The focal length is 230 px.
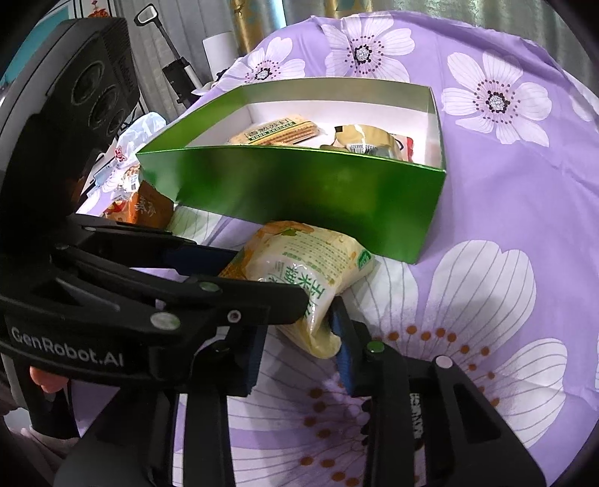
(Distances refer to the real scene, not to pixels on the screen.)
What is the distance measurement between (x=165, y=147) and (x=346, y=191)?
0.22 meters

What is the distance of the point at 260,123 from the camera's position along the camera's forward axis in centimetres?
32.4

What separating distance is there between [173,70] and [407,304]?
1.49 meters

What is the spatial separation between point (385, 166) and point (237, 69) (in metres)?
0.66

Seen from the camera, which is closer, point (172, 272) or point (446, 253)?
point (446, 253)

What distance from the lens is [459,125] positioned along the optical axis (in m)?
0.26

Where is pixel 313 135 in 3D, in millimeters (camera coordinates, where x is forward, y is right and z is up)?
(265, 15, 136)

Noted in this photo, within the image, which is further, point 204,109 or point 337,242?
point 204,109

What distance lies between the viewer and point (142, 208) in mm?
150

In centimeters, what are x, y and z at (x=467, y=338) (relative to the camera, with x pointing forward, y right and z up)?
(9.7, 9.5, -5.3)

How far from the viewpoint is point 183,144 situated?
0.23m

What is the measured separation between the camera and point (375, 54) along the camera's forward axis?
34.3 centimetres

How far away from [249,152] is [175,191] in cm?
12.3

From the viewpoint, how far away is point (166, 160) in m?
0.17

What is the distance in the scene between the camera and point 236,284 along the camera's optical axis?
0.08 meters

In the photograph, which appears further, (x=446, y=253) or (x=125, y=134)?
(x=125, y=134)

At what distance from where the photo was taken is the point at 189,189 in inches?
7.36
